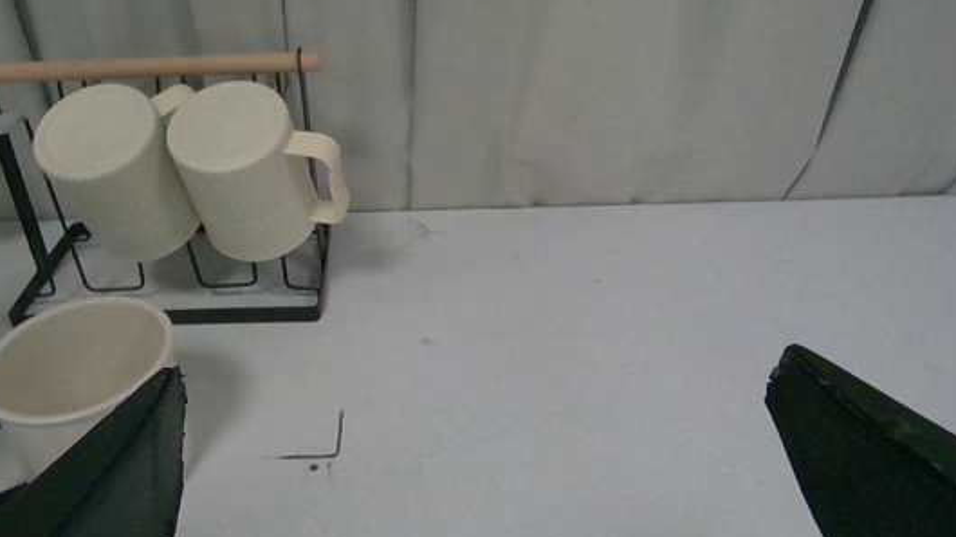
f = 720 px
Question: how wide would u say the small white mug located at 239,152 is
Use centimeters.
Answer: 8.9 centimeters

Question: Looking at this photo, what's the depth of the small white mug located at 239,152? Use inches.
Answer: 16.7 inches

